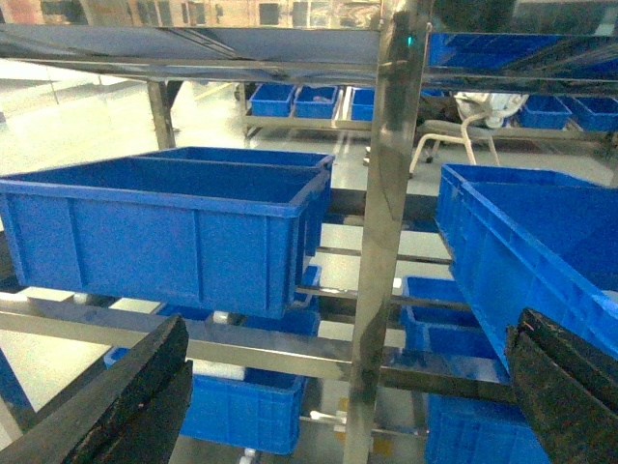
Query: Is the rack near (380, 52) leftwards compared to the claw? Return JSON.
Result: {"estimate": false}
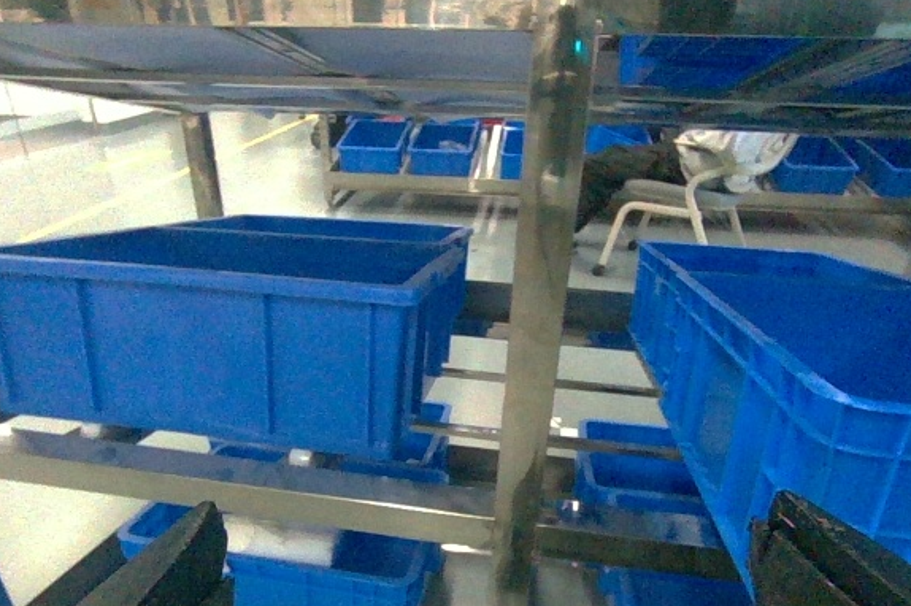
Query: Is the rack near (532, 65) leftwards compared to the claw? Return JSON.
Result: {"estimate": false}
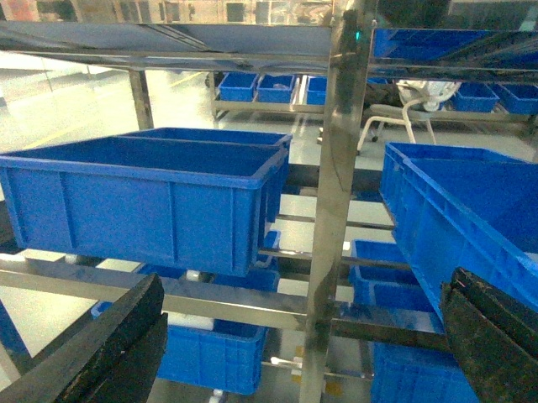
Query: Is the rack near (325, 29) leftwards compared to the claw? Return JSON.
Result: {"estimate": false}
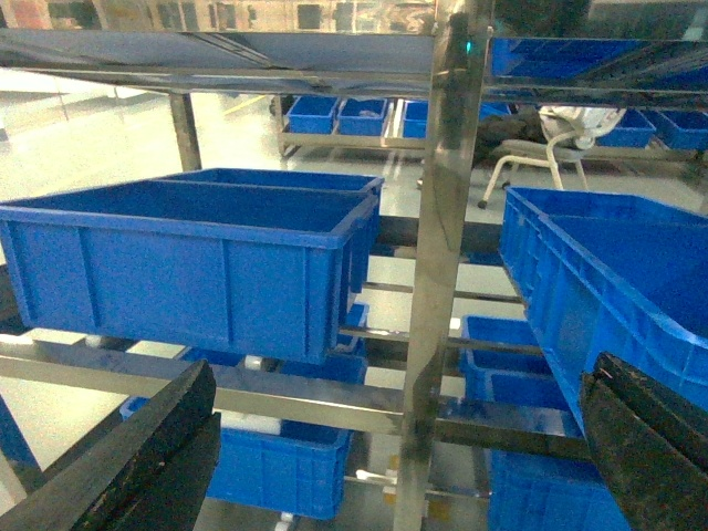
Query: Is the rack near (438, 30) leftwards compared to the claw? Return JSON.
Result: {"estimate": false}
